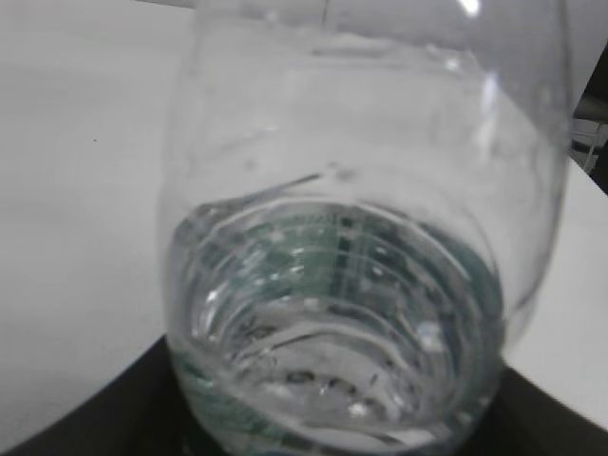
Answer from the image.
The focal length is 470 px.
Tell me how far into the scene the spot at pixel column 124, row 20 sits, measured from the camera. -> about 0.498 metres
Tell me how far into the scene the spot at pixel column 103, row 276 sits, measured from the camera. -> about 0.191 metres
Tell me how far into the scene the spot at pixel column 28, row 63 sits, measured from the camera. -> about 0.361 metres
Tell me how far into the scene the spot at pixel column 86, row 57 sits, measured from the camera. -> about 0.391 metres
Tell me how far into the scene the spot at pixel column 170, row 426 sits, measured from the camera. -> about 0.091 metres
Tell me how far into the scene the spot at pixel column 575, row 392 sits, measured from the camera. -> about 0.174 metres
